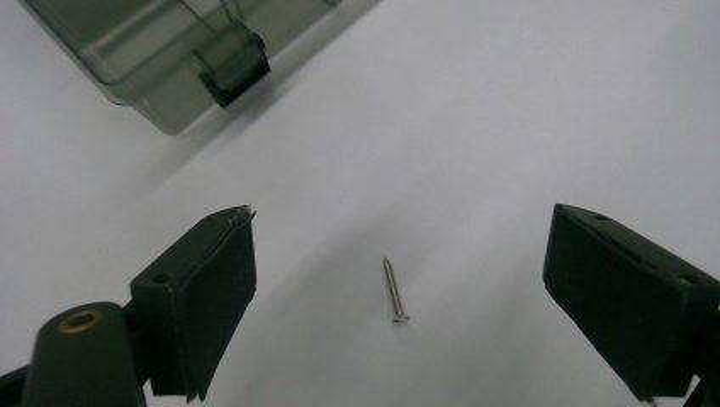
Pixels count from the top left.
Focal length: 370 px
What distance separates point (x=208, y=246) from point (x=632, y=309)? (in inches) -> Approximately 3.3 inches
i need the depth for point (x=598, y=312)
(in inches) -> Approximately 3.0 inches
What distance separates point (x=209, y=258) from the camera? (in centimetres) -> Approximately 7.5 centimetres
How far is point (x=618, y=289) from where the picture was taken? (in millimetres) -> Approximately 70 millimetres
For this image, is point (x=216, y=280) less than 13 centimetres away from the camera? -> Yes
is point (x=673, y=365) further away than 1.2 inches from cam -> Yes
